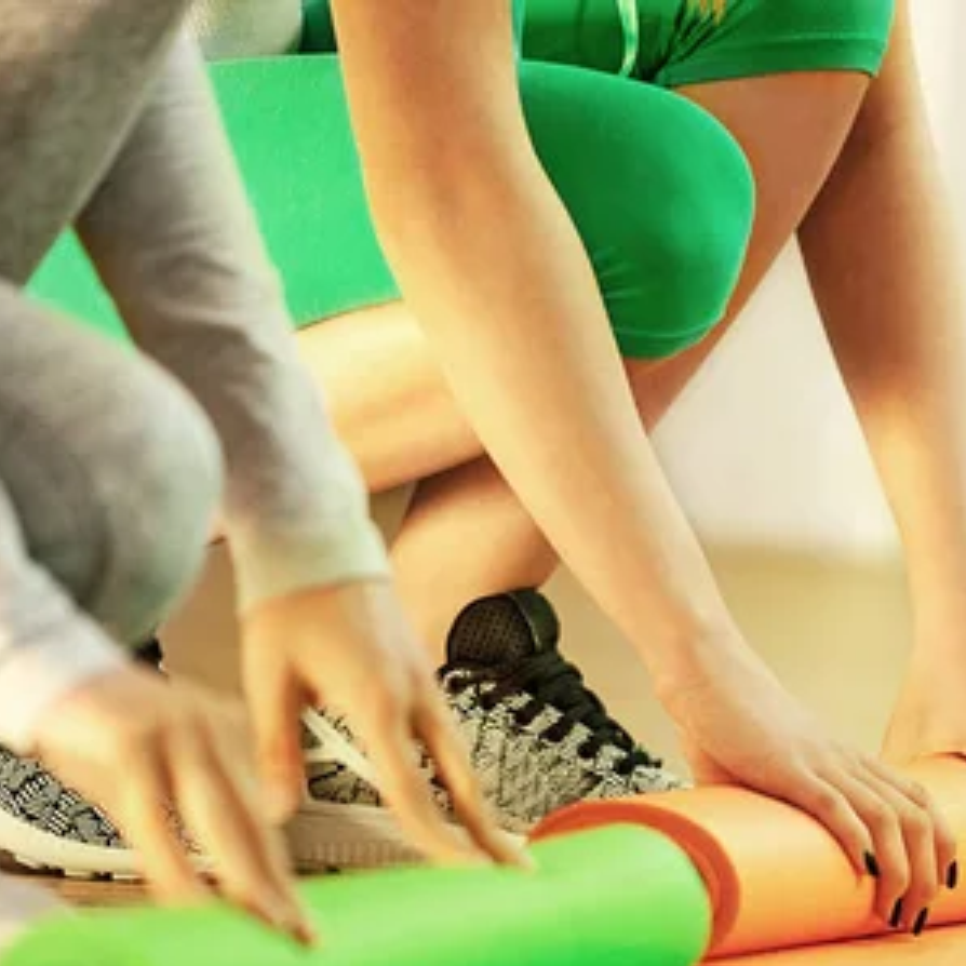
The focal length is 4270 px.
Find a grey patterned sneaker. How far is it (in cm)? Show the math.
Pixel: (500, 740)
Edge pixels: (290, 824), (594, 695)
Span in pixels = sqrt((594 - 290)^2 + (824 - 695)^2) = 330 px
True span ≈ 23.4 cm
Depth = focal length * true span / span in pixels = 4270 * 23.4 / 330 = 302.8 cm
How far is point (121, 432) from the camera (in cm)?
232.1
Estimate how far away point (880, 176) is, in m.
3.045
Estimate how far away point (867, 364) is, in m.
3.032
